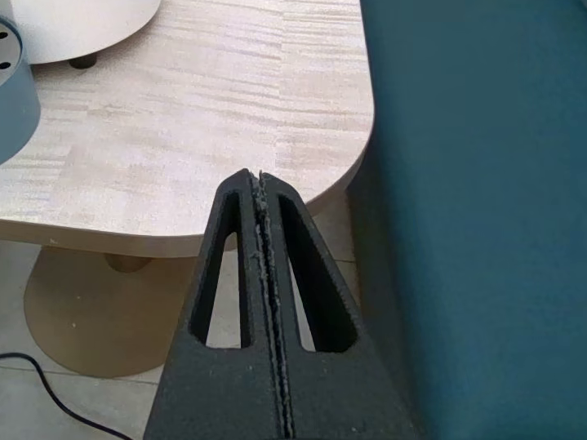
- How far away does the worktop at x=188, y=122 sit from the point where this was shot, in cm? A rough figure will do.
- 35 centimetres
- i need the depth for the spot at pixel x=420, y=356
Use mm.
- 667 millimetres
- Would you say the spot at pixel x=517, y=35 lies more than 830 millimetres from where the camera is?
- Yes
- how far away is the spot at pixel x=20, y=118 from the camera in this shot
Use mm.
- 303 millimetres
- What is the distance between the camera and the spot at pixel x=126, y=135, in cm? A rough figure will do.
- 34 centimetres
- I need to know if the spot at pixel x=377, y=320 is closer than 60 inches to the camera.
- Yes
